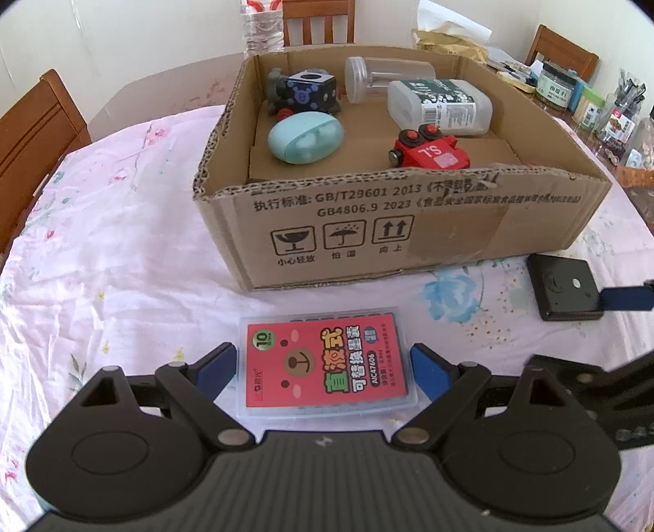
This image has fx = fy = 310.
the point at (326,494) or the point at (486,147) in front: the point at (326,494)
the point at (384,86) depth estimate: 25.9 cm
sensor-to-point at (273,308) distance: 17.0 cm
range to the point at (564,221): 15.1 cm
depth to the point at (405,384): 13.5 cm
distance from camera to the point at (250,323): 15.3 cm
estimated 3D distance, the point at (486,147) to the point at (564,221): 11.4 cm
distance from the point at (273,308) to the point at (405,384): 8.3 cm
